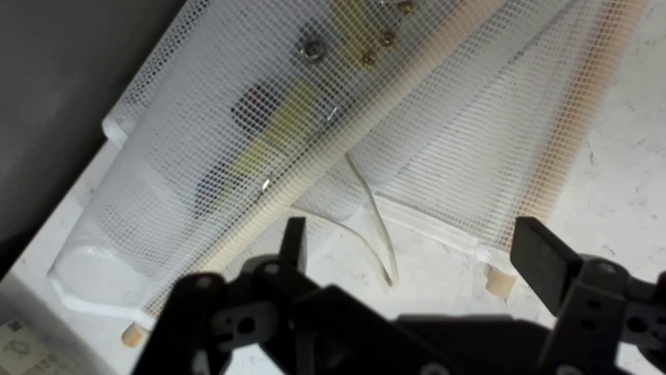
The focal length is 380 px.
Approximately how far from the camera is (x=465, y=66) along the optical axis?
194 mm

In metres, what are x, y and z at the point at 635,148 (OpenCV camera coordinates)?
(0.148, -0.019, 0.189)

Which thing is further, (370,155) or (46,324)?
(46,324)

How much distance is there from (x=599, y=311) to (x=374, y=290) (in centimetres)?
13.7

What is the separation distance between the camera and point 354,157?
0.207 metres

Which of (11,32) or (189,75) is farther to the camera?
(189,75)

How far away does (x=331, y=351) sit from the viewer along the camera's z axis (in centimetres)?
8.5

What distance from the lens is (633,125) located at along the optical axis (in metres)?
0.188

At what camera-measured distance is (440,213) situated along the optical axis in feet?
0.677

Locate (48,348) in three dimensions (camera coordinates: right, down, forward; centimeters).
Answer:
(-18.0, 10.0, 24.0)

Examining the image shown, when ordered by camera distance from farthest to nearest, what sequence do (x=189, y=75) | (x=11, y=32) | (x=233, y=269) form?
(x=233, y=269) > (x=189, y=75) > (x=11, y=32)

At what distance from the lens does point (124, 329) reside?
0.237m

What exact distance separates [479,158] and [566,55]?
0.064 m

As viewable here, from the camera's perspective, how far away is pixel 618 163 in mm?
191

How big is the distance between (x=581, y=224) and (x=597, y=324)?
13.3cm

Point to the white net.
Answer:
(442,141)

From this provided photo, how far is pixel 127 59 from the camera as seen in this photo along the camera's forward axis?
20.5 cm

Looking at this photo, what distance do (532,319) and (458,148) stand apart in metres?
0.102
